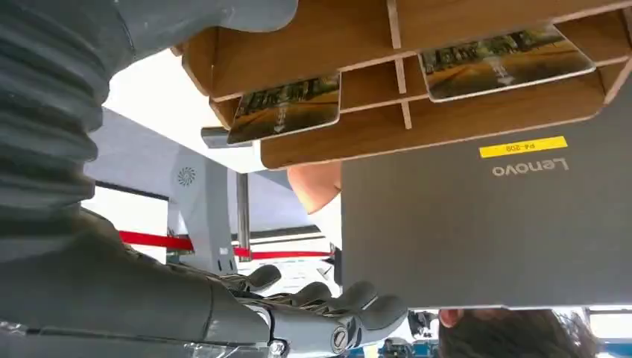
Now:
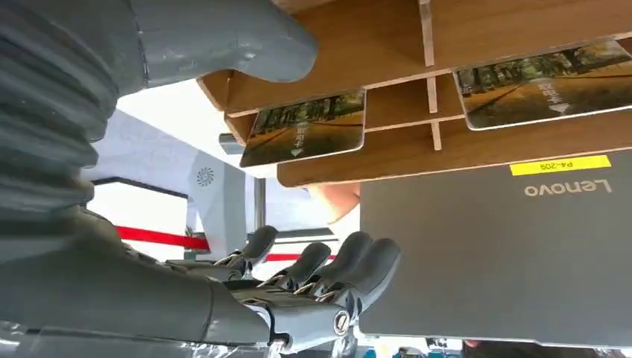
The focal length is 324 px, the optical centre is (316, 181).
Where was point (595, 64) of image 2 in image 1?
[536, 44]
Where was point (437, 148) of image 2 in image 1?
[408, 127]
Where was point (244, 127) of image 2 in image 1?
[228, 112]
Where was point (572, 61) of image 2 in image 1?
[518, 42]
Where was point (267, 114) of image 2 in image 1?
[250, 97]
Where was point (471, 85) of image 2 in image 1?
[433, 64]
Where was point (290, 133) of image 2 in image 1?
[272, 113]
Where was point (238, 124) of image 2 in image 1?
[222, 109]
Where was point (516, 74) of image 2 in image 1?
[471, 54]
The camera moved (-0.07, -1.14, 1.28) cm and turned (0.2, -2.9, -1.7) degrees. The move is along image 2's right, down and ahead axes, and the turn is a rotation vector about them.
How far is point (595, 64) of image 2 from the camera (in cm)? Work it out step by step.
Same point in image 1: (536, 44)
Lens distortion: small
Without the rotation = (536, 44) rotated by (-0.2, 2.9, 1.7) degrees = (565, 47)
Disparity in x = 565 - 595 = -30 px
Pixels from centre = 565 - 316 = 249 px
Depth = (focal length * move right - pixels from centre * move ahead) / disparity = (324 * (-0.07) - 249 * 1.28) / (-30) = (-22.68 - 318.72) / (-30) = -341.4 / (-30) = 11.4 cm
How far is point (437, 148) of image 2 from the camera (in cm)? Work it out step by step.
Same point in image 1: (408, 127)
Lens distortion: small
Without the rotation = (408, 127) rotated by (-0.2, 2.9, 1.7) degrees = (428, 130)
Disparity in y = 130 - 148 = -18 px
Pixels from centre = 130 - 181 = -51 px
Depth = (focal length * move down - pixels from centre * move ahead) / disparity = (324 * (-1.14) - (-51) * 1.28) / (-18) = (-369.36 - (-65.28)) / (-18) = -304.08 / (-18) = 16.9 cm
